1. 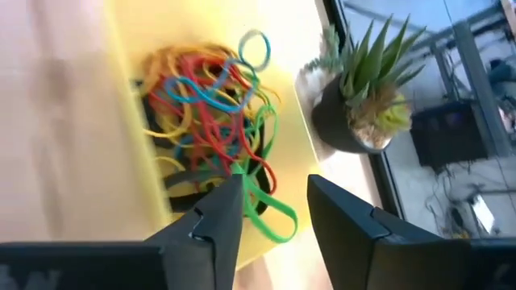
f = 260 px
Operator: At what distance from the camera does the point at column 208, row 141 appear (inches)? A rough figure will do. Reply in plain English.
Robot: The point at column 208, row 141 sits 7 in from the camera.
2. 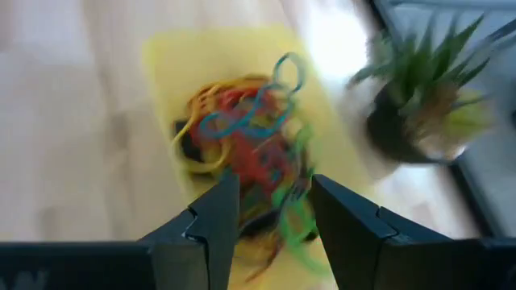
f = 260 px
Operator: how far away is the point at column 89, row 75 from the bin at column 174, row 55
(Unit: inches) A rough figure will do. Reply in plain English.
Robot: The distance separating the bin at column 174, row 55 and the point at column 89, row 75 is roughly 3 in.
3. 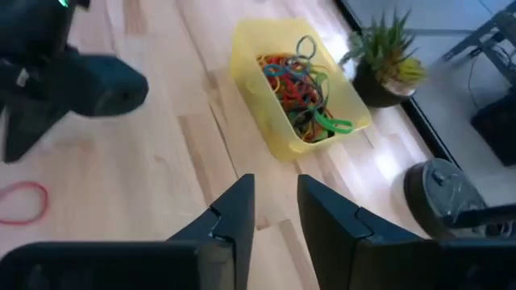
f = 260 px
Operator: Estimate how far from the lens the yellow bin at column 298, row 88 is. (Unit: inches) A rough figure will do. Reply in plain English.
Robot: The picture puts the yellow bin at column 298, row 88 at a depth of 14 in.
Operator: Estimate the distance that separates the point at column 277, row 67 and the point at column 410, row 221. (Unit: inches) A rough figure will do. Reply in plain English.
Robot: A straight line from the point at column 277, row 67 to the point at column 410, row 221 would be 11 in long.
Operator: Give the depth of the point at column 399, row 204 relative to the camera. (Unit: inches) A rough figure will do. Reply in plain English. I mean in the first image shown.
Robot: Relative to the camera, the point at column 399, row 204 sits at a depth of 15 in.
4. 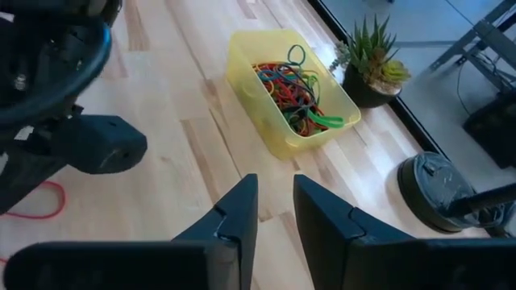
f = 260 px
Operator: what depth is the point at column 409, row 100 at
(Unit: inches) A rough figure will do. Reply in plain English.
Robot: The point at column 409, row 100 has a depth from the camera of 88 in.
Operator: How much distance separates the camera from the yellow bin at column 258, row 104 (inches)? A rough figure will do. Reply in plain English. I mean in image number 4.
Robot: In camera coordinates, the yellow bin at column 258, row 104 has a depth of 13 in.
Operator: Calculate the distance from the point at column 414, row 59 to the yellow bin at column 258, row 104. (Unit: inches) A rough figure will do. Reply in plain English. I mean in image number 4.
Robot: The distance separating the point at column 414, row 59 and the yellow bin at column 258, row 104 is roughly 118 in.
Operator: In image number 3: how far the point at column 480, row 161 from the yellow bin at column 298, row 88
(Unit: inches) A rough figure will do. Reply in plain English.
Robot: The direct distance between the point at column 480, row 161 and the yellow bin at column 298, row 88 works out to 94 in.
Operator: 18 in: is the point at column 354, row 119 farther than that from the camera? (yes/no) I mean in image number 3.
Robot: No.
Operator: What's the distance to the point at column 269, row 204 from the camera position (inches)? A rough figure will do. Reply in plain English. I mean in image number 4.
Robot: The z-distance from the camera to the point at column 269, row 204 is 12 in.
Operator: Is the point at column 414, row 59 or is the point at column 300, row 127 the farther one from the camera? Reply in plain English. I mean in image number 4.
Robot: Measured from the camera, the farther of the point at column 414, row 59 and the point at column 300, row 127 is the point at column 414, row 59.
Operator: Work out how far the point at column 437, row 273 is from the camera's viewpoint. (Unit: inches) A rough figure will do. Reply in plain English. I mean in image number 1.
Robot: In camera coordinates, the point at column 437, row 273 has a depth of 2 in.
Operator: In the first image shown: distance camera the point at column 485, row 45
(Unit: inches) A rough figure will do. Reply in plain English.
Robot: The distance from the camera to the point at column 485, row 45 is 91 in.
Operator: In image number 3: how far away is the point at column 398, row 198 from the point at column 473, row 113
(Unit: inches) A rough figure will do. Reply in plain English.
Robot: The estimated distance from the point at column 398, row 198 to the point at column 473, row 113 is 104 in.
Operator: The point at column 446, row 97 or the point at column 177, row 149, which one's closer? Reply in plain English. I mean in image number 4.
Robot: The point at column 177, row 149 and the point at column 446, row 97 differ in depth, and the closer of them is the point at column 177, row 149.
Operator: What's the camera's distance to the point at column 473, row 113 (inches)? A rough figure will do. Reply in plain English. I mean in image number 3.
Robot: The camera sees the point at column 473, row 113 at a depth of 92 in.
